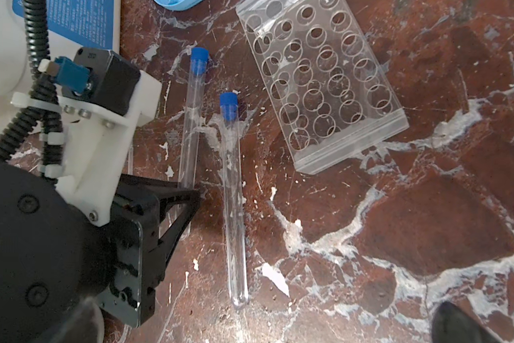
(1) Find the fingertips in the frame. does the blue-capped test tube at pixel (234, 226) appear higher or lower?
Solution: higher
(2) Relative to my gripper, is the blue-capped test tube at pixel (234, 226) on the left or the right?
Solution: left
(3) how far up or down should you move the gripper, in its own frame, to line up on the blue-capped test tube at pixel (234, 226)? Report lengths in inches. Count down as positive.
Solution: 4.2
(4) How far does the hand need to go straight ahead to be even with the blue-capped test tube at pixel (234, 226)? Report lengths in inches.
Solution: 5.9
